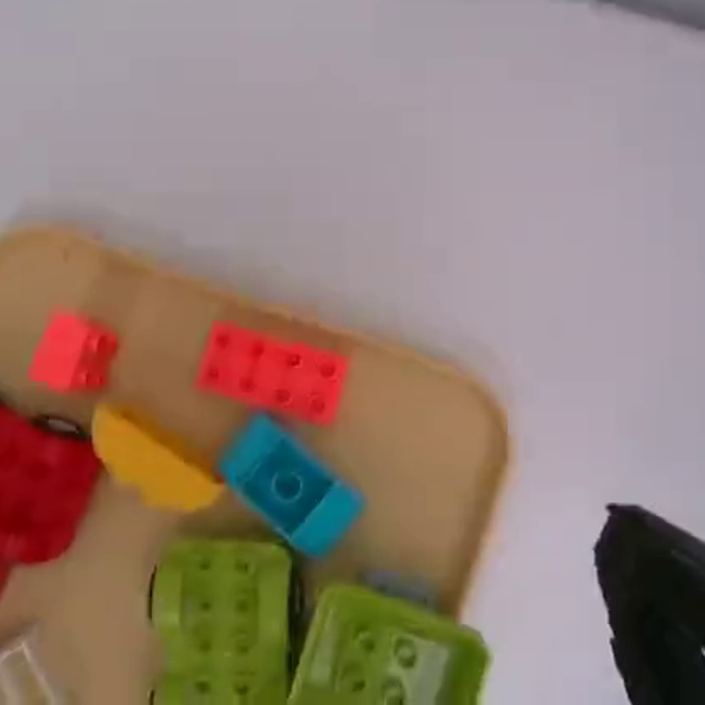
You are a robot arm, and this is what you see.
In the frame, are the jaws right or left of the green block at (390, 655)? Left.
Regarding the picture, is the blue block at (292, 486) down or up from the green block at (390, 655)? Up.
Would 5.6 centimetres of travel straight ahead put the fingertips short of the green block at (390, 655)? Yes.
Is it true that advancing the gripper 20 centimetres would make its fingertips undershoot the blue block at (292, 486)? No.
